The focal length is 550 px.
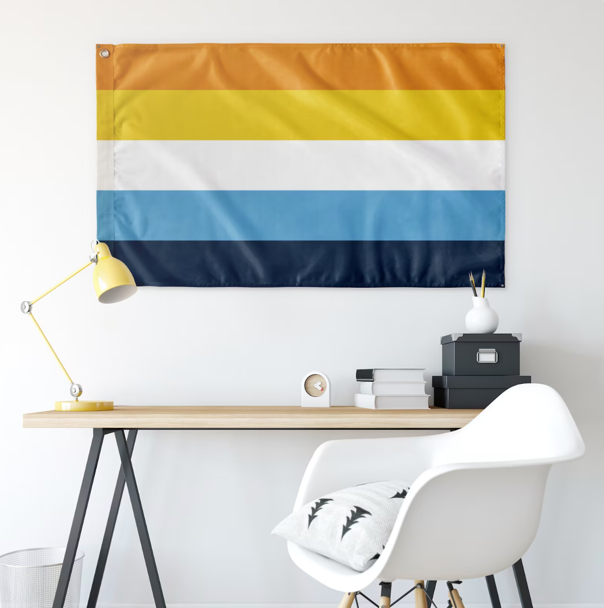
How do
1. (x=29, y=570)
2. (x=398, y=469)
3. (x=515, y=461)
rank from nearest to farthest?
(x=515, y=461), (x=398, y=469), (x=29, y=570)

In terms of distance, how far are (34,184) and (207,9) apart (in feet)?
2.92

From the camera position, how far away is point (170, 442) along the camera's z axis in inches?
77.5

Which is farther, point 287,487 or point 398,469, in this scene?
point 287,487

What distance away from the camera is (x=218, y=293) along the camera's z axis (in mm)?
1991

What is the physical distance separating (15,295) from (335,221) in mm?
1178

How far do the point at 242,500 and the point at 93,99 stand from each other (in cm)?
154

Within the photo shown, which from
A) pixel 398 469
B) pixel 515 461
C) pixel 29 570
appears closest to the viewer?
pixel 515 461

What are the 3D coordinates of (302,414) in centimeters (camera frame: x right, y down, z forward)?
(0, 30, 152)

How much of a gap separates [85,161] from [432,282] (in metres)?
1.32

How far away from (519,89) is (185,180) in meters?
1.25

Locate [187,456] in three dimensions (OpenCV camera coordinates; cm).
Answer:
(-41, 54, 197)

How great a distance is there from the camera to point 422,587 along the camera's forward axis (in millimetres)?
1309

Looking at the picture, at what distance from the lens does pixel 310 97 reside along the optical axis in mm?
1992

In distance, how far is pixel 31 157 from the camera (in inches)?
79.1

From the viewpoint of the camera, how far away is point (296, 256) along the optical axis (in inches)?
77.8

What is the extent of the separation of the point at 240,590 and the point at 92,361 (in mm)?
952

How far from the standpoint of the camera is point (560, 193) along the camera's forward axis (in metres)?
2.00

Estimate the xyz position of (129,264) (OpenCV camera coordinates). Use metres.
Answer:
(-0.61, -0.14, 1.98)

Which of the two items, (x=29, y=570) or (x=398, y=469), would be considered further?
(x=29, y=570)

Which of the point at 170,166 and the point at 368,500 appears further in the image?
the point at 170,166

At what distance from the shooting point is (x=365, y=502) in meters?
1.19

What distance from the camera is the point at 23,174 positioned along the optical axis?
201cm
